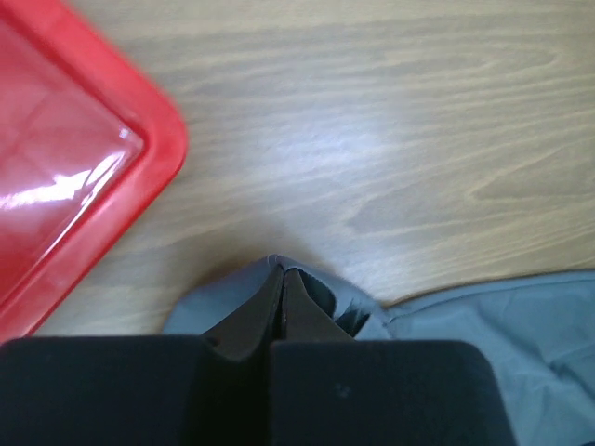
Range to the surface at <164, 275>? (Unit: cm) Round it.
Approx. 21 cm
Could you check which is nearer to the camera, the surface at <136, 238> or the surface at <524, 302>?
The surface at <136, 238>
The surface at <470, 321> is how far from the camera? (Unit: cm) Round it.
Approx. 29 cm
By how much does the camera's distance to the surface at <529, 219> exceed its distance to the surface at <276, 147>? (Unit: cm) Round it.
Approx. 8 cm
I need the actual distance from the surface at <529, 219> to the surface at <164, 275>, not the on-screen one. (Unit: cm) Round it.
Approx. 28 cm
